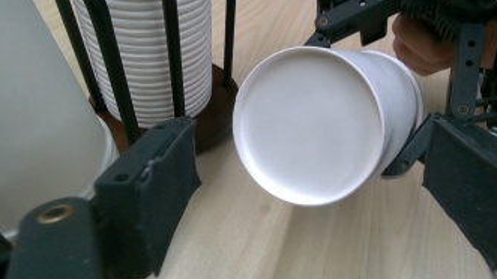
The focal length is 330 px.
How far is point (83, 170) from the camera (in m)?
0.130
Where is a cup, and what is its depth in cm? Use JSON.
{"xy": [329, 111], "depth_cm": 10.9}
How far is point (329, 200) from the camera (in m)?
0.108
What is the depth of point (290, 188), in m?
0.116
